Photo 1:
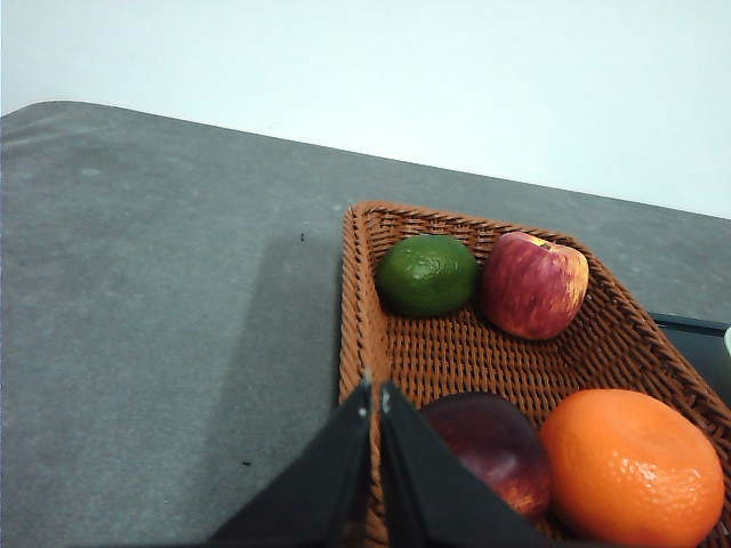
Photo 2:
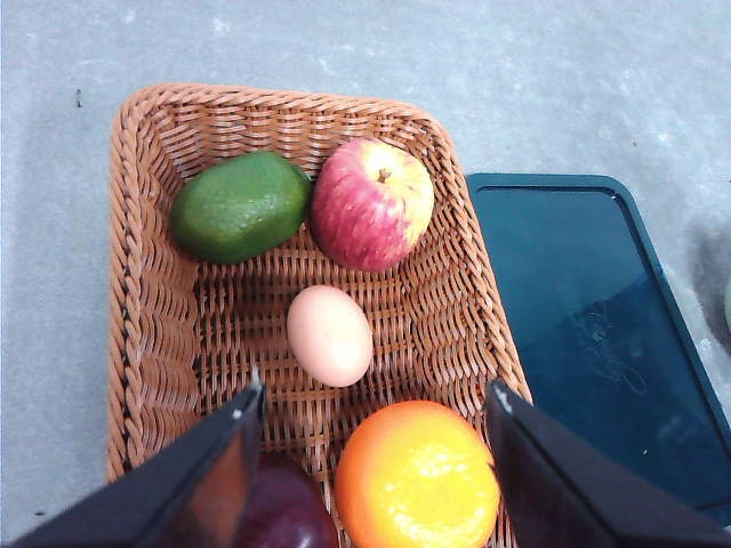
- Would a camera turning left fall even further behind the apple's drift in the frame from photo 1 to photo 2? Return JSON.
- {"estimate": "no"}
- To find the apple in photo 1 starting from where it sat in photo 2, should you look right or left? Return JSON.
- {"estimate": "right"}
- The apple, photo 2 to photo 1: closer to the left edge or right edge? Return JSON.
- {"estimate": "right edge"}
